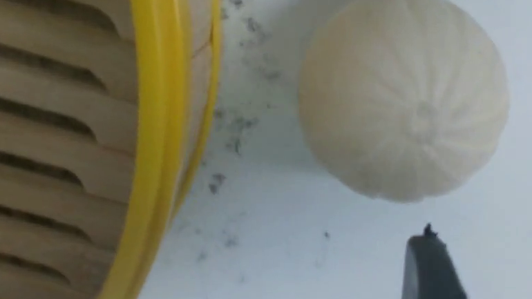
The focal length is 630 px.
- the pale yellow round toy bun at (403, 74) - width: 5 cm
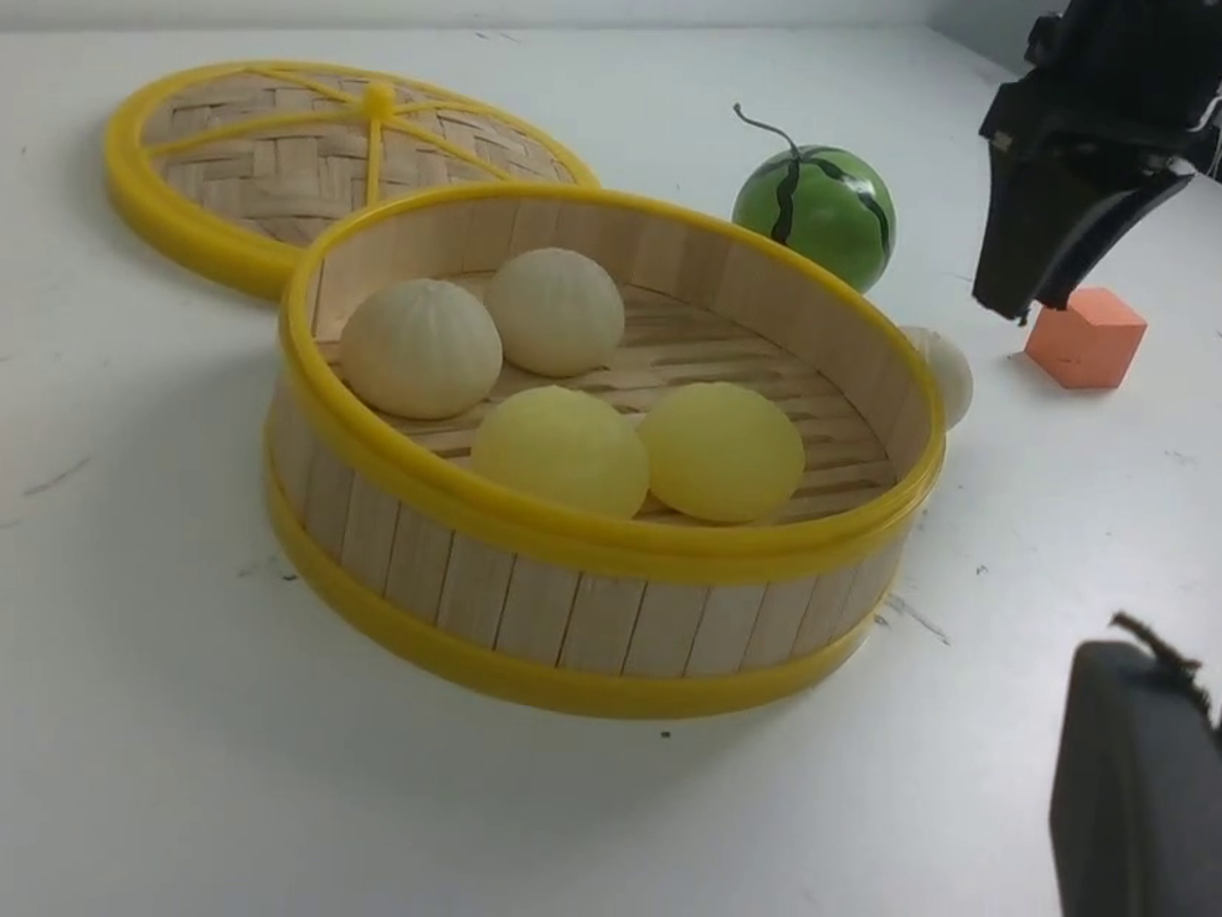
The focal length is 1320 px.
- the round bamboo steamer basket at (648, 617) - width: 20 cm
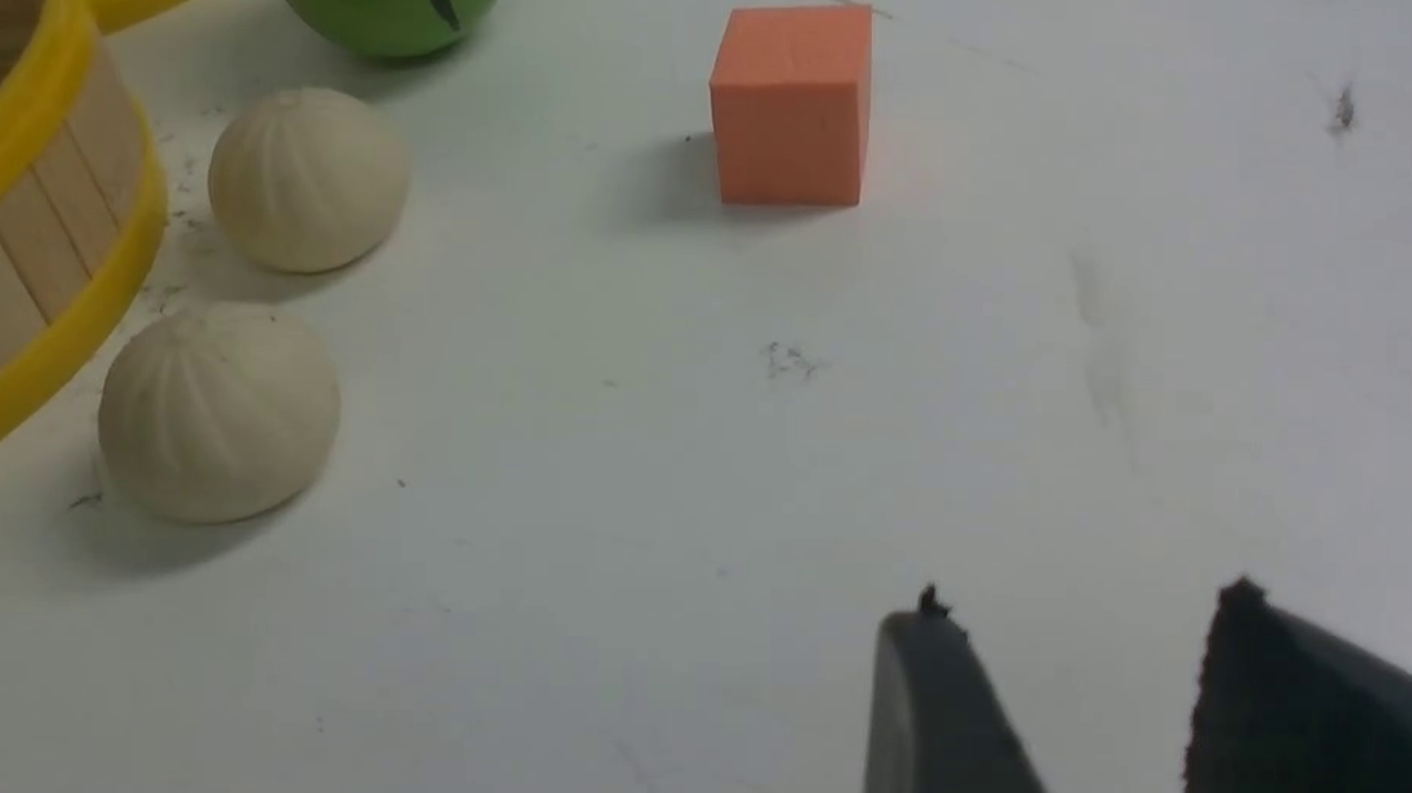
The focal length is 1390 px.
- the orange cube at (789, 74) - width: 4 cm
